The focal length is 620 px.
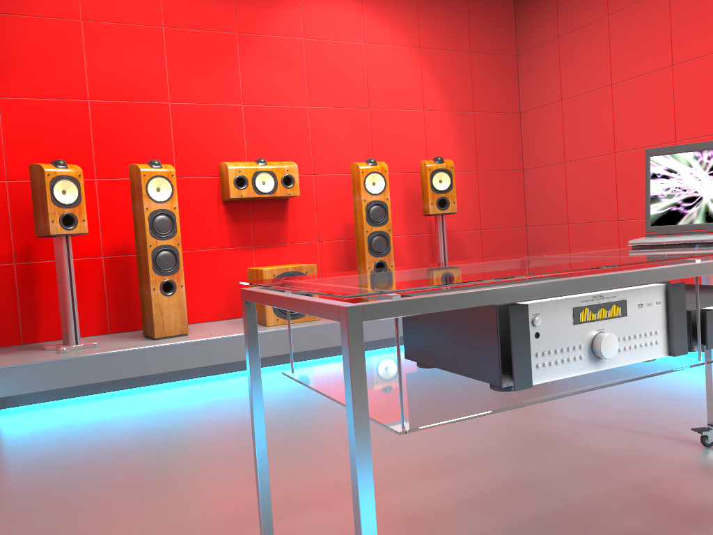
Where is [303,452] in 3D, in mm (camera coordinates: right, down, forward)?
(-194, 674, 2250)

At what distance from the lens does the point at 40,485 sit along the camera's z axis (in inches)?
82.7

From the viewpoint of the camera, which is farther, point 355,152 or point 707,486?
point 355,152

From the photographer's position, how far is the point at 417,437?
91.8 inches

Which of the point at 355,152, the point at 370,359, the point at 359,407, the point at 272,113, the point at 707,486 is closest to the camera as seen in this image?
the point at 359,407

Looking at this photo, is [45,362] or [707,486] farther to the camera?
[45,362]

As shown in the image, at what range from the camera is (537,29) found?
5166mm

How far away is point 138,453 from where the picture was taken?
2.37m

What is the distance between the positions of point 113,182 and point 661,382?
3.37m

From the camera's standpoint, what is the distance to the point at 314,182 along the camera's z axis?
15.1ft

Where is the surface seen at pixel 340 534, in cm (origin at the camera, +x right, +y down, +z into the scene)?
(-4, 70, 161)

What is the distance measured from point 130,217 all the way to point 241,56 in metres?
1.37

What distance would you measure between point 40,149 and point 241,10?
166 centimetres

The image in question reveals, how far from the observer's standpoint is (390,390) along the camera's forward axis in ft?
3.78

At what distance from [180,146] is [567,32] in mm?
3116

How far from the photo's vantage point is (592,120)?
15.5ft

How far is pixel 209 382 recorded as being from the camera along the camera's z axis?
351 centimetres

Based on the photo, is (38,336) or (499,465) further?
(38,336)

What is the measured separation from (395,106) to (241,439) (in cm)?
322

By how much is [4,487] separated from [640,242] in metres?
2.16

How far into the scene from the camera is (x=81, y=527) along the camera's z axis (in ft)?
5.76

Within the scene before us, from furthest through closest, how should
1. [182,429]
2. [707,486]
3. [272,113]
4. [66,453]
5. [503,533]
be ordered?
1. [272,113]
2. [182,429]
3. [66,453]
4. [707,486]
5. [503,533]

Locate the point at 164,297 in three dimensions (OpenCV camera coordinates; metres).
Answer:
(-1.12, 0.18, 3.61)
